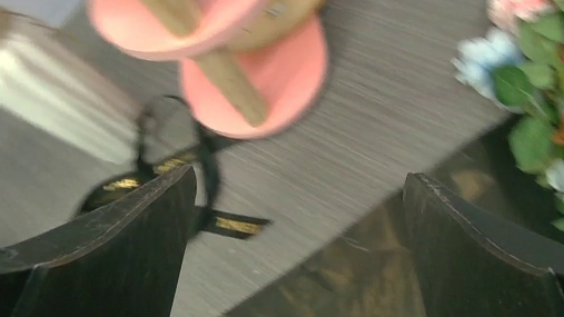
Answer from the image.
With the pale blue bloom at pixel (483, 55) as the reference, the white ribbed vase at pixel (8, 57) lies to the left in the picture.
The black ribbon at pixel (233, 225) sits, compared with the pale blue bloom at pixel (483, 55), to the left in the photo.
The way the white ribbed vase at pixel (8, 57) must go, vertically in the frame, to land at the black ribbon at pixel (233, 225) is down.
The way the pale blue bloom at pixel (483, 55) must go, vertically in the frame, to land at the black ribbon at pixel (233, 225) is down.
